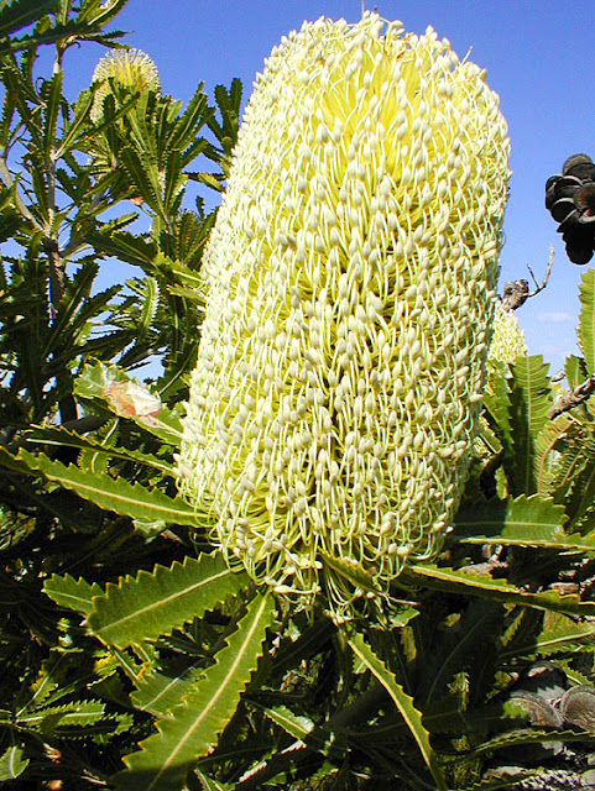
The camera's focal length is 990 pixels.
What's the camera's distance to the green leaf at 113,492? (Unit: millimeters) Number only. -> 246
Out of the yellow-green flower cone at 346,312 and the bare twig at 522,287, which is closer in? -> yellow-green flower cone
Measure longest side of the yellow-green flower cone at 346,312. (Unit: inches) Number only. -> 5.6
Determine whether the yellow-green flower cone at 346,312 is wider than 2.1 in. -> yes
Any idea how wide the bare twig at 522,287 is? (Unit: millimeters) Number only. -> 11
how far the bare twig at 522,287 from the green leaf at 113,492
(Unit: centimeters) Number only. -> 32.2
